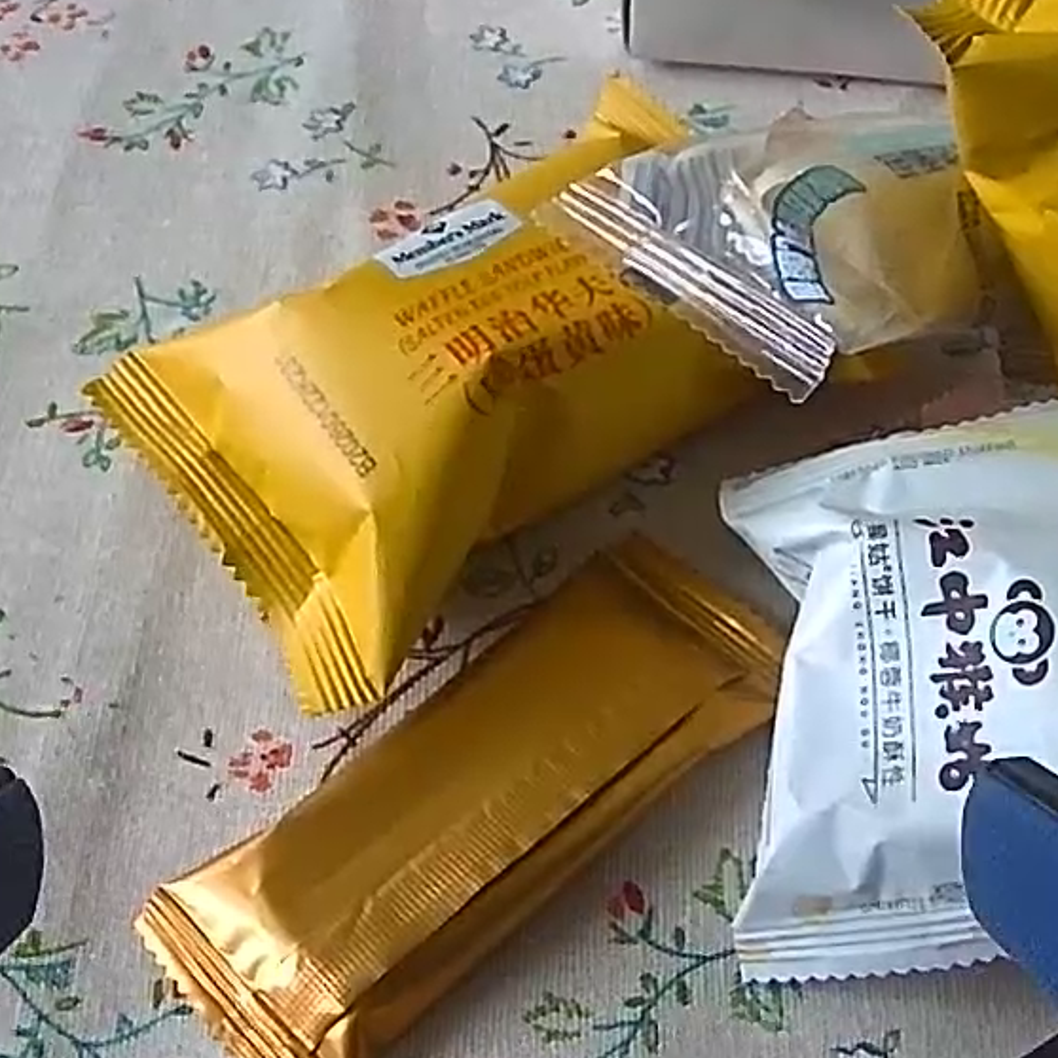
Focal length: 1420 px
Suppose a caption reads 'the white packet at (941, 645) appears on the right side of the gold bar packet at (467, 816)'. Is the caption correct?
(1) no
(2) yes
(2)
Suppose someone at the camera is told the white packet at (941, 645) is rightward of the gold bar packet at (467, 816). Were they told the truth?
(1) yes
(2) no
(1)
